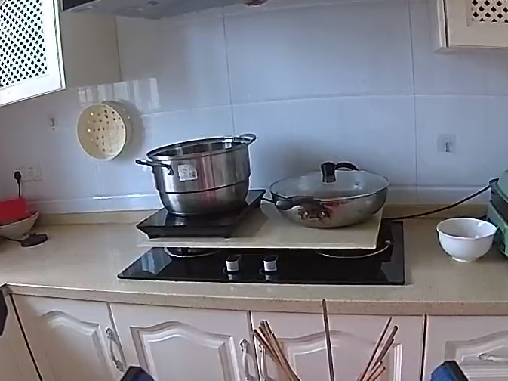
Reading the photo right to left like a line of Arabic text, do you come to the lidded wok after or before the photo's centre?
Answer: before
Is the strip of image to the left of the lidded wok wider than the strip to its right?
Answer: yes
